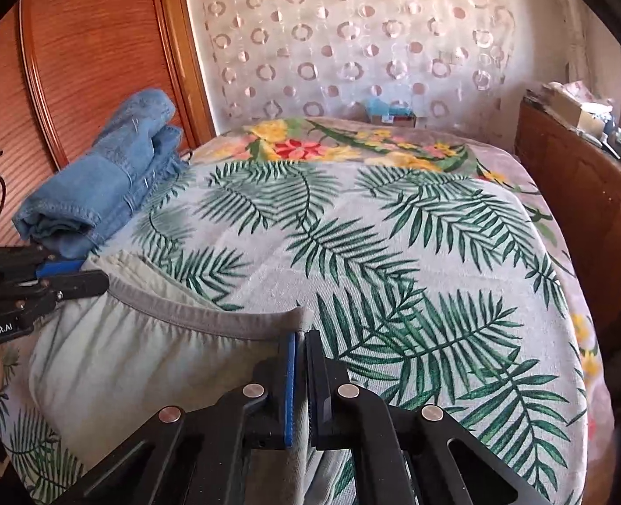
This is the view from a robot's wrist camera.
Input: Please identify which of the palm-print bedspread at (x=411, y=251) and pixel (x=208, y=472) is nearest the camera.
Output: Pixel (x=208, y=472) is nearer the lens.
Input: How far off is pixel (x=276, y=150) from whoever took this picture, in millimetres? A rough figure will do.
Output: 1028 mm.
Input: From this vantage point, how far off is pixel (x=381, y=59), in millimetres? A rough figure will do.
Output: It's about 1486 mm away.
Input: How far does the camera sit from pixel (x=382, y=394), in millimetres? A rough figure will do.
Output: Maybe 130 mm.
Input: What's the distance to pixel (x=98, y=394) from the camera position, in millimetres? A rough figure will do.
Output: That's 123 mm.
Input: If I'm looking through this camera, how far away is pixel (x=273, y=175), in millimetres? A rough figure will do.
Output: Around 331 mm.
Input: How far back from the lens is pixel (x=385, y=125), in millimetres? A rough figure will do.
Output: About 1560 mm from the camera.
